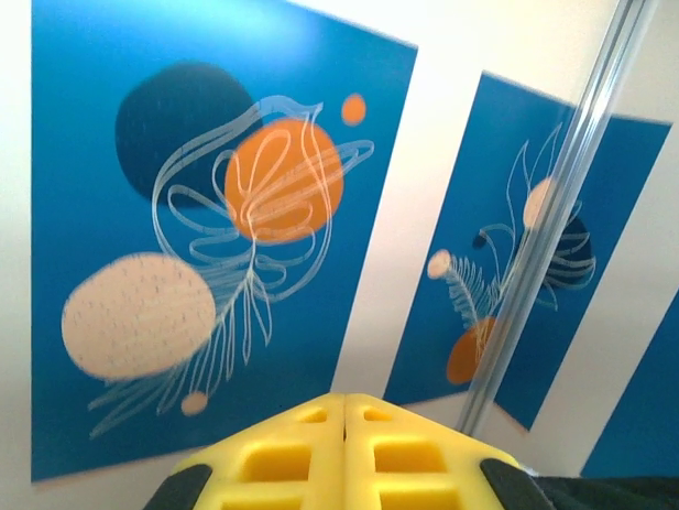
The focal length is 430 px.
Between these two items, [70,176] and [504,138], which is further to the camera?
[504,138]

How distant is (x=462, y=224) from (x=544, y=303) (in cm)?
27.2

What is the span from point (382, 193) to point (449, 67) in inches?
7.71

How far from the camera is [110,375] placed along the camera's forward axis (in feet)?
1.733

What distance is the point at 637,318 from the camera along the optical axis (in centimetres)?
71.1

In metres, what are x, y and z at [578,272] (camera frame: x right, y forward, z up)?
(0.441, 0.795, -0.033)

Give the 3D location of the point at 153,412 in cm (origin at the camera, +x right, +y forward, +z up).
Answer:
(-25.0, 57.8, -21.2)

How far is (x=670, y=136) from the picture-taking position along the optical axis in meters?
0.673

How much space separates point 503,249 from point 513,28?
0.377 m

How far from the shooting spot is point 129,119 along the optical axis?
433 mm

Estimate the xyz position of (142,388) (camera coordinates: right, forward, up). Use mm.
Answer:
(-255, 556, -172)

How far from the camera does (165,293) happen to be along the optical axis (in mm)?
522

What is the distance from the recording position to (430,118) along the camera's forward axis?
616 mm

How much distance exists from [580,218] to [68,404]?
0.854 meters

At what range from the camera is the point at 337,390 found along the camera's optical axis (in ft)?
2.431

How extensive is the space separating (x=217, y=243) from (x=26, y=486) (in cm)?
38.1

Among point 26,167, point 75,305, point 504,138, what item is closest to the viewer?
point 26,167

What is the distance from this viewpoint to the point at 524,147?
735 mm

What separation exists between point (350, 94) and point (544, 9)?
352mm

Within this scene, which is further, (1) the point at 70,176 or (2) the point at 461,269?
(2) the point at 461,269

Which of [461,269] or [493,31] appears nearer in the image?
[493,31]

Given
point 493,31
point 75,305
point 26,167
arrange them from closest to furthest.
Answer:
1. point 26,167
2. point 75,305
3. point 493,31

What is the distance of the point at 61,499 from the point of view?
0.560m
